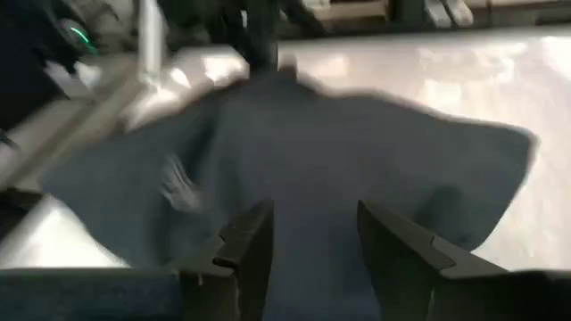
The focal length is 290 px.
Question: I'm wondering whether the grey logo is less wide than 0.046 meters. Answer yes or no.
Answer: yes

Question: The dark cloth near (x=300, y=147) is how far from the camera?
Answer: The range from the camera to the dark cloth near (x=300, y=147) is 0.217 meters.

